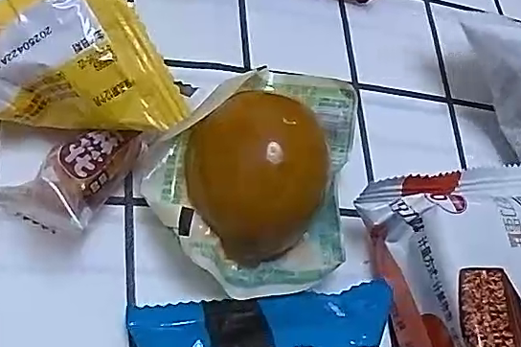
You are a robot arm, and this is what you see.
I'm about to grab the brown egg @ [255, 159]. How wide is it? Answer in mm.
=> 39 mm
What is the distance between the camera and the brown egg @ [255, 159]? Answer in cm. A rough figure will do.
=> 18 cm
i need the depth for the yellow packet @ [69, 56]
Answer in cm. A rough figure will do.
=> 16 cm
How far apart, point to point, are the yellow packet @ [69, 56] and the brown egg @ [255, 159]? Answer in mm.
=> 53 mm
